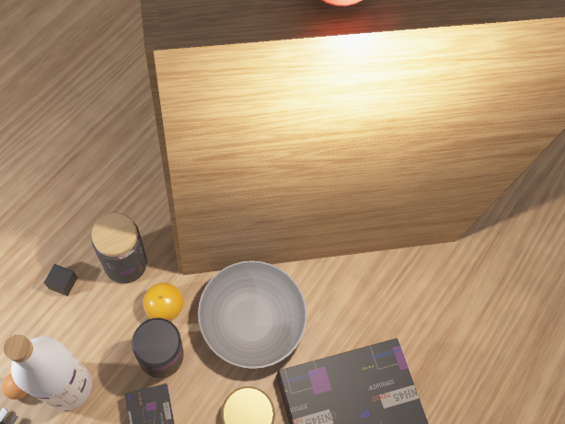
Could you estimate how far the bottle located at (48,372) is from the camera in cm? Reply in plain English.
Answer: Along the camera's viewing axis, the bottle located at (48,372) is 82.8 cm out.
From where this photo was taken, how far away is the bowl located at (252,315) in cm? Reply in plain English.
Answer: Looking through the camera, the bowl located at (252,315) is about 110.2 cm away.
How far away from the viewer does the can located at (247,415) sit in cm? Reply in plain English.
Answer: Measured from the camera, the can located at (247,415) is 100.7 cm away.
